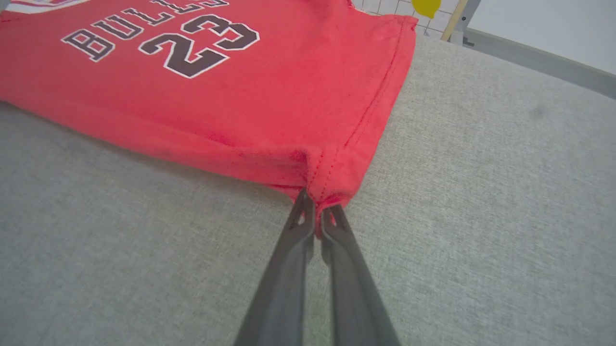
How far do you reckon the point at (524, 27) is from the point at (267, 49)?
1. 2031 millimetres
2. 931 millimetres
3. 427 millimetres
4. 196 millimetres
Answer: 2. 931 millimetres
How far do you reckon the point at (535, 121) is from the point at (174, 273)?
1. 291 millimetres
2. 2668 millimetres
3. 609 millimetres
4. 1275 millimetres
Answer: 1. 291 millimetres
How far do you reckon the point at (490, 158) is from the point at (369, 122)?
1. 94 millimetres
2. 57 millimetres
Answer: 1. 94 millimetres
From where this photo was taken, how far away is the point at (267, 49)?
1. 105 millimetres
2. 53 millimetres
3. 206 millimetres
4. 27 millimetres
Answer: 3. 206 millimetres
